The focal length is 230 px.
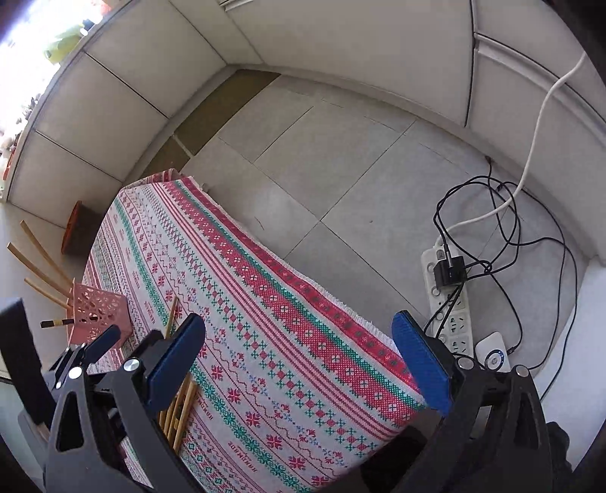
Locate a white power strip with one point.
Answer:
(451, 303)

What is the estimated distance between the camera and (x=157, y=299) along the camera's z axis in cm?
26.0

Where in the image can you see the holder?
(97, 315)

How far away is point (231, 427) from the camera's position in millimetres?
171

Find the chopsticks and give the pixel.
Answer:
(178,402)

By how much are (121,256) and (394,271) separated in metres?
0.517

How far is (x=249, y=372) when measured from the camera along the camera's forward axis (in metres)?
0.181

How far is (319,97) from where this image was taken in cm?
62.0

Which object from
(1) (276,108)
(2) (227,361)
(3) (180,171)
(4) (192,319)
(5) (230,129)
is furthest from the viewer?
(3) (180,171)

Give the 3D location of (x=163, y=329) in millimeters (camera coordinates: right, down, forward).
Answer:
(-169, 97, 242)

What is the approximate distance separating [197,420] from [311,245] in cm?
38.6

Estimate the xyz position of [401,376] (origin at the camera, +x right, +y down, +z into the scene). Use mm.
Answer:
(75, 92, 142)

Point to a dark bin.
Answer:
(78,231)

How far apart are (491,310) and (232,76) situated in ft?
4.524

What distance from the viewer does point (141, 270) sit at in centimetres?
29.6

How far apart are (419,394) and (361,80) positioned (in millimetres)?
628

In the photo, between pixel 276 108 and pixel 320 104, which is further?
pixel 276 108

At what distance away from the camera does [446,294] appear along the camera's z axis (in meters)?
0.329

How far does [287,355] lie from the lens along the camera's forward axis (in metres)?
0.171

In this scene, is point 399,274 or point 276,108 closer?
point 399,274

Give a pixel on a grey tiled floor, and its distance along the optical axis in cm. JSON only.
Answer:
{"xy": [322, 159], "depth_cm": 54.3}

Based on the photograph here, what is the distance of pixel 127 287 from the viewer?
1.005 feet
